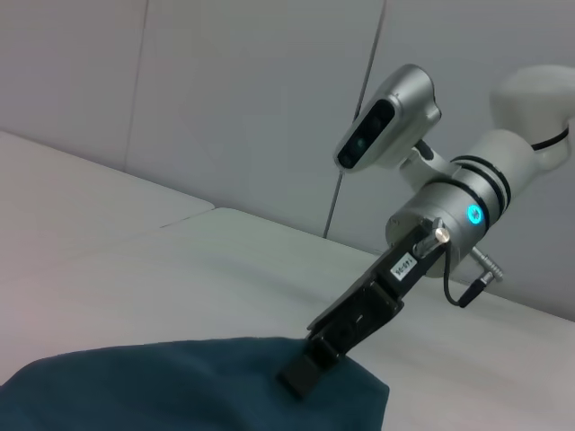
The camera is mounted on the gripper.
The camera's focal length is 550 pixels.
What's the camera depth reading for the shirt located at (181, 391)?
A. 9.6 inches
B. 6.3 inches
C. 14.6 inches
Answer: C
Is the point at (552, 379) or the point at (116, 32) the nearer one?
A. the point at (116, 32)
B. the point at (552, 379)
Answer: B
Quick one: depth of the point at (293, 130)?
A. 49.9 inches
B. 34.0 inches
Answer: B
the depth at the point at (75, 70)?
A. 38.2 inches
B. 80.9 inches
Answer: A
